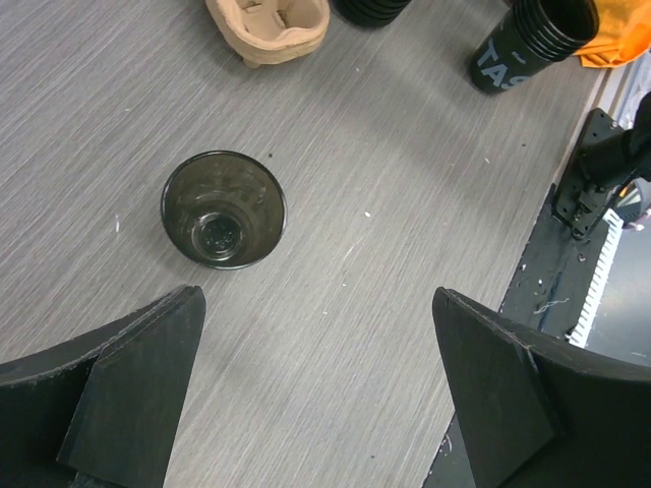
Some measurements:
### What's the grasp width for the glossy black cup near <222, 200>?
roughly 8.7 cm

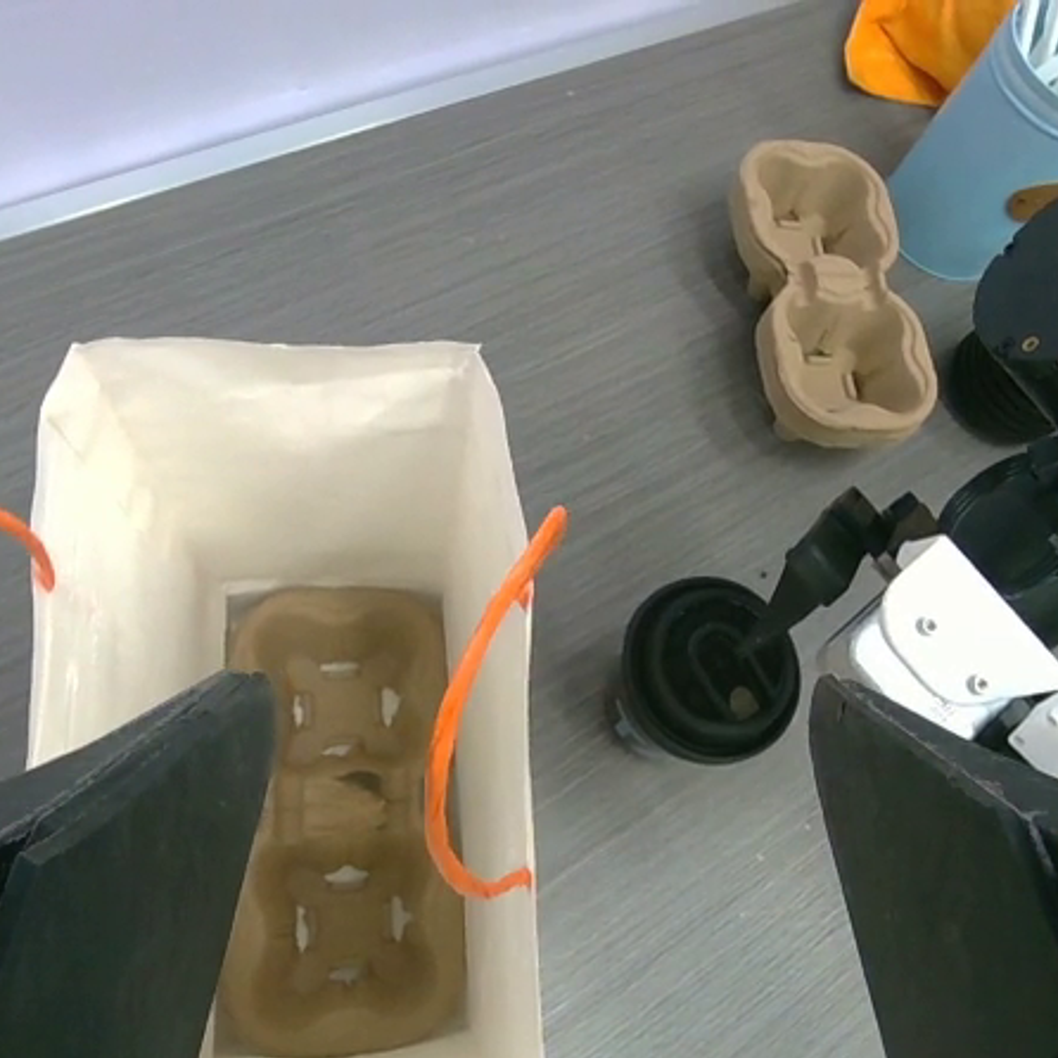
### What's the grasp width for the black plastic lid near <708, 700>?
roughly 8.2 cm

